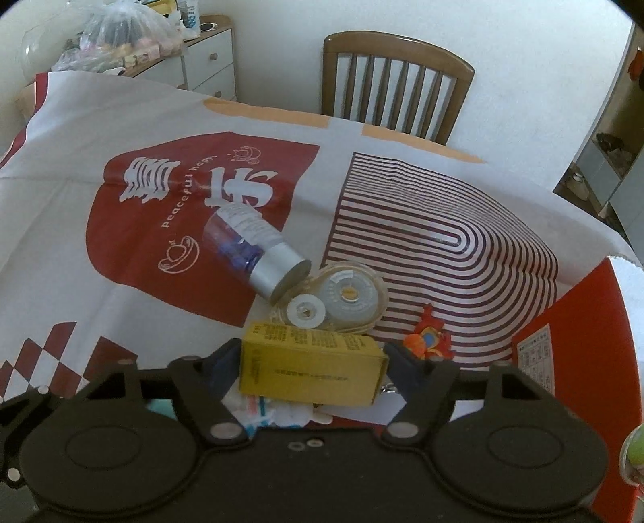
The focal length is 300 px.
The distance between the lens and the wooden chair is 64.9 cm.
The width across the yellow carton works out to 3.4 cm.
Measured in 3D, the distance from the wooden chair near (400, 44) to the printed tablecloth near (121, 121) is 75.7 cm.
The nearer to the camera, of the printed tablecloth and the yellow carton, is the yellow carton.
